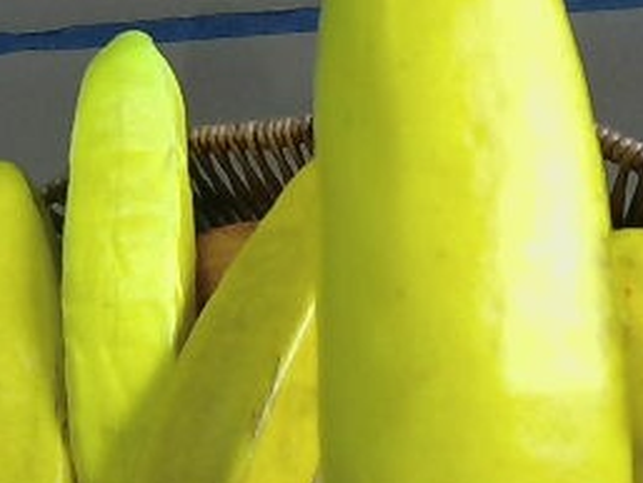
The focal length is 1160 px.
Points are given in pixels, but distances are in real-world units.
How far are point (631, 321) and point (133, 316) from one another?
5.21 inches

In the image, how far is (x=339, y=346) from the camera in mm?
148

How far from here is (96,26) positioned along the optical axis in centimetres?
46.5

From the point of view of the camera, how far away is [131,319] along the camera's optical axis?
0.32 m

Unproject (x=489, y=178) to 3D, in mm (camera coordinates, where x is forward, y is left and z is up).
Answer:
(141, -21, 8)

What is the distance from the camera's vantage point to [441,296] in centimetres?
13.9

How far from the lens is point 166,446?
297mm

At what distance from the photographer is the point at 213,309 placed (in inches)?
12.40

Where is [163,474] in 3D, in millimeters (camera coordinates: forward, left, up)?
(294, 38, -57)

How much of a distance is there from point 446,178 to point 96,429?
196 mm

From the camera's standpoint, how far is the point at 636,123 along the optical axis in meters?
0.36

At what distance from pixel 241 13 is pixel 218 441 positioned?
200mm

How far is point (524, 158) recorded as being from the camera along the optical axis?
5.62 inches

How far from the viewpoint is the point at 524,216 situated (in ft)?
0.46

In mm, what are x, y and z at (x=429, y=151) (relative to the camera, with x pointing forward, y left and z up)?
(143, -13, 11)
